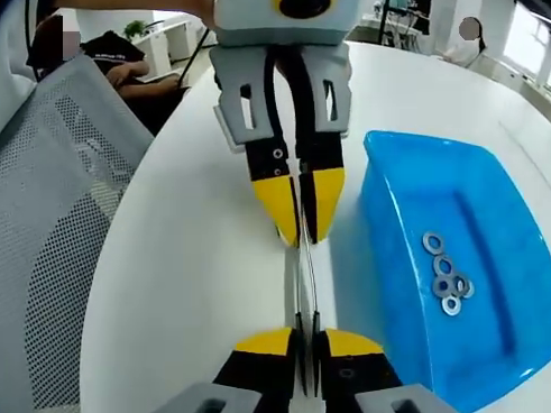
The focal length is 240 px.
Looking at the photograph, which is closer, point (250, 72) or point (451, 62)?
point (250, 72)

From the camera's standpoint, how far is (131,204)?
0.636 ft

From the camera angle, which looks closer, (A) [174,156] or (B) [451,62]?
(A) [174,156]

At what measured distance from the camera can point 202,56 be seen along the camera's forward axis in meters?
3.169

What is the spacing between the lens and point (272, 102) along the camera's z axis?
12.9cm

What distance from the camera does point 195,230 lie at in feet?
0.558

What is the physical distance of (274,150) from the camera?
0.130 m

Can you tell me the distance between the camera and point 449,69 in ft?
1.641

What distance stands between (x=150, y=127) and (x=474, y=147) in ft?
3.229

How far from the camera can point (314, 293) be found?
5.19 inches

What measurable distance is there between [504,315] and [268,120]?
21.1cm

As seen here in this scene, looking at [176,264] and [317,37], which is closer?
[317,37]

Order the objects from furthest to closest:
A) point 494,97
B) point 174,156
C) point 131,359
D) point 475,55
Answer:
point 475,55 > point 494,97 > point 174,156 > point 131,359

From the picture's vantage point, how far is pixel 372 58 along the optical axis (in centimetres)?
45.3

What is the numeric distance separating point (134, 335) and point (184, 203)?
11.0 cm

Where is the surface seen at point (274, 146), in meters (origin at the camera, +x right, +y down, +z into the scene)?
(-0.001, -0.033, 0.130)

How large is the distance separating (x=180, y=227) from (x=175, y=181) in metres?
0.055

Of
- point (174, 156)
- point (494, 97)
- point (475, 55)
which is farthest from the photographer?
point (475, 55)

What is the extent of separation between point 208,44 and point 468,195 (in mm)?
4572

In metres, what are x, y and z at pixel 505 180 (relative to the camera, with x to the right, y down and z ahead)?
(0.175, -0.025, 0.118)

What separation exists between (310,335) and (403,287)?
57 millimetres

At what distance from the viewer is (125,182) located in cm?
24.4

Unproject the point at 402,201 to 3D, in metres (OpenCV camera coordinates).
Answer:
(0.100, -0.005, 0.170)
